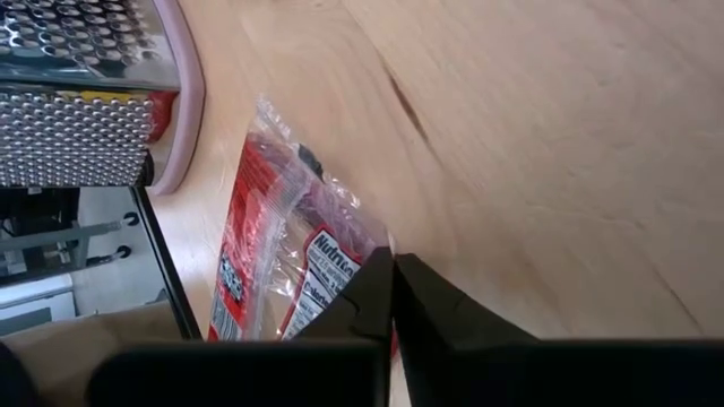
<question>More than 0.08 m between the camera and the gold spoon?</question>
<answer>This image doesn't seem to have a gold spoon in it.</answer>
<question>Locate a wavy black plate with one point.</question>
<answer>I don't see the wavy black plate anywhere in the frame.</answer>
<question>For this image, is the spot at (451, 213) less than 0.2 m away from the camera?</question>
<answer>Yes</answer>
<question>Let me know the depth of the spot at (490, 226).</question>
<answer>Maybe 0.086 m.</answer>
